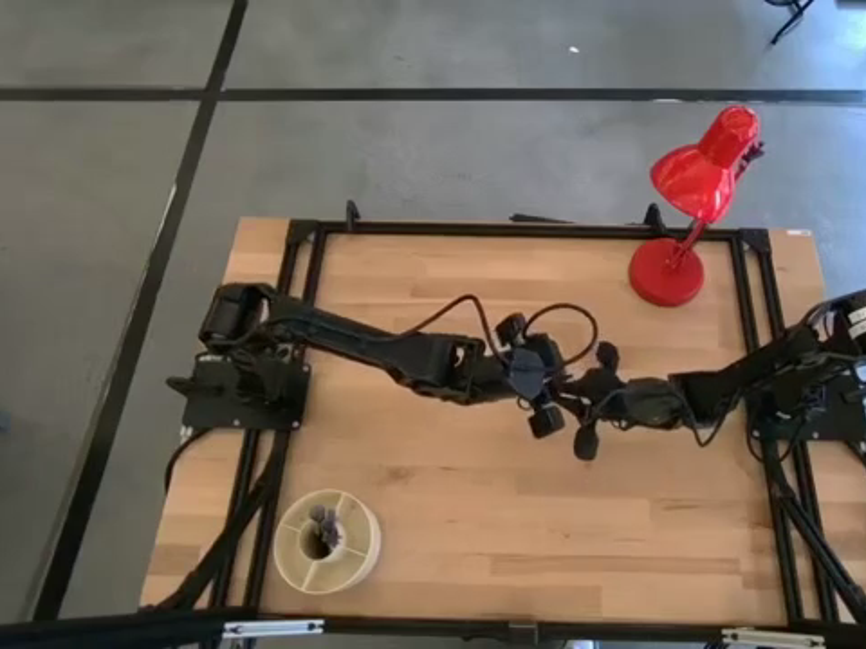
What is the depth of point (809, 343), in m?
0.698
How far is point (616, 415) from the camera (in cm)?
88.4
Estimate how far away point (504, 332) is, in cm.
85.3
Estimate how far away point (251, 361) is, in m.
0.792
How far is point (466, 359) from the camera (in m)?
0.726
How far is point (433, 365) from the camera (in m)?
0.716
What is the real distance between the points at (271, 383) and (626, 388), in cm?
55.8
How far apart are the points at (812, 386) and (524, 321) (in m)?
0.438
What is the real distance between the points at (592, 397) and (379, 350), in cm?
31.9
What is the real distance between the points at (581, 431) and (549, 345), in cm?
17.4
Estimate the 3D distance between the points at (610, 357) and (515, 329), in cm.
18.2
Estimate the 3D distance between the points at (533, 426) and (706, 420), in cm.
25.1
